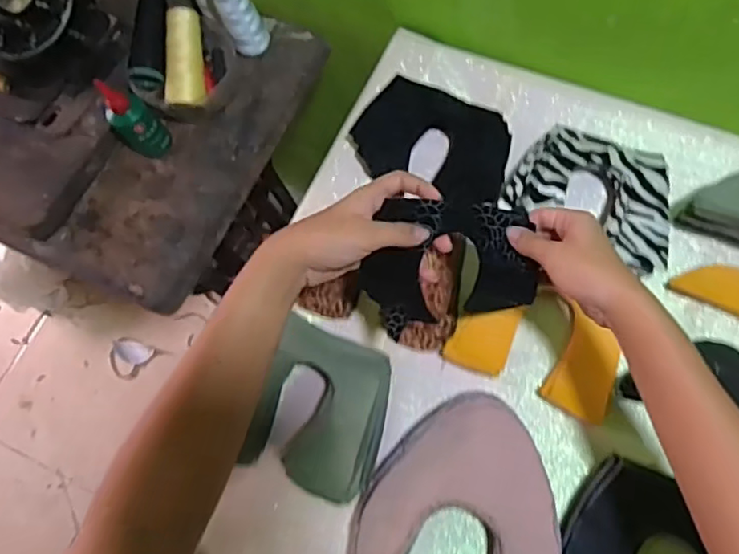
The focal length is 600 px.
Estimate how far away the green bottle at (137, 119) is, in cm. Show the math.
Opposite edges: (93, 83), (170, 149)
Real size: about 11.3 cm
Apparent size = sqrt((170 - 93)^2 + (149 - 83)^2) = 101 px
Distance from the camera = focal length * real size / apparent size = 600 * 11.3 / 101 = 67.1 cm
